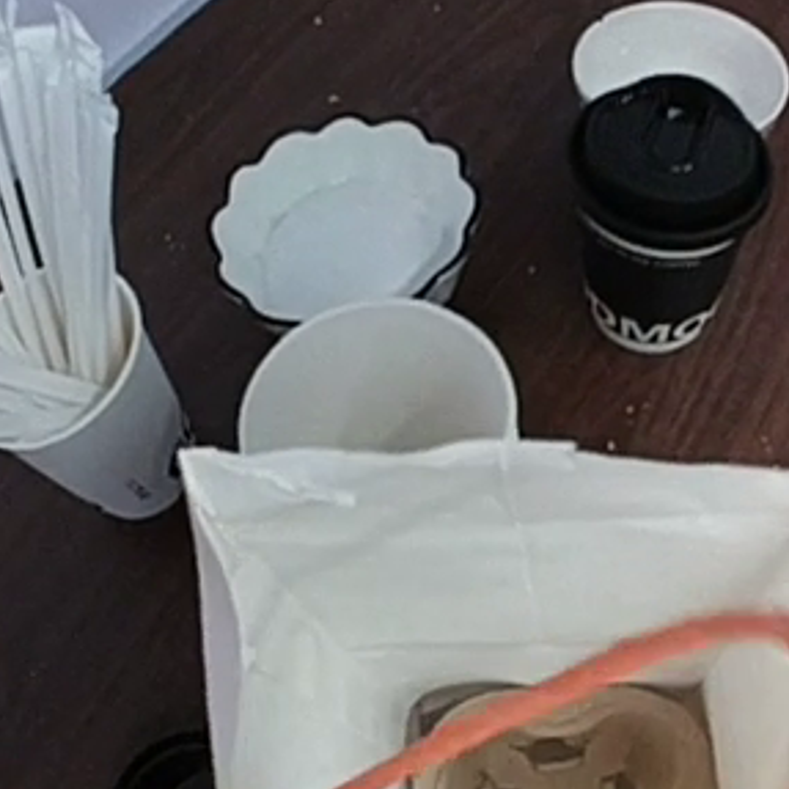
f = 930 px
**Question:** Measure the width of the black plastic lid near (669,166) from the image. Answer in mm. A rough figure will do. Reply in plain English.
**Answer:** Edge to edge, the black plastic lid near (669,166) spans 81 mm.

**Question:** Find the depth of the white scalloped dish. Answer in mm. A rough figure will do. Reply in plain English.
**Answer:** The camera's distance to the white scalloped dish comes out to 489 mm.

